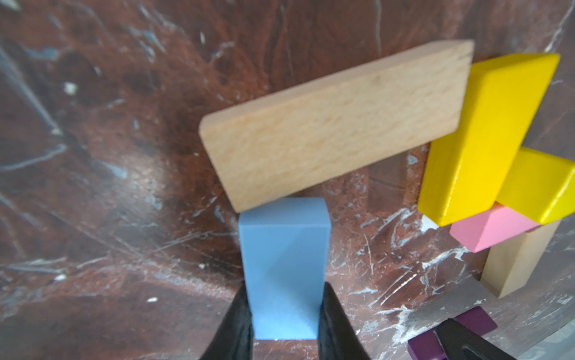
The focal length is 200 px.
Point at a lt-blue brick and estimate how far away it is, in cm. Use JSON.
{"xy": [284, 229], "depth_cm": 6.3}
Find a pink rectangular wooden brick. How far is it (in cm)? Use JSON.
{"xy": [482, 230], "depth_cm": 10.1}
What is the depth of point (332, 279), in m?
0.112
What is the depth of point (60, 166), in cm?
5.5
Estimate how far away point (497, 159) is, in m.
0.078
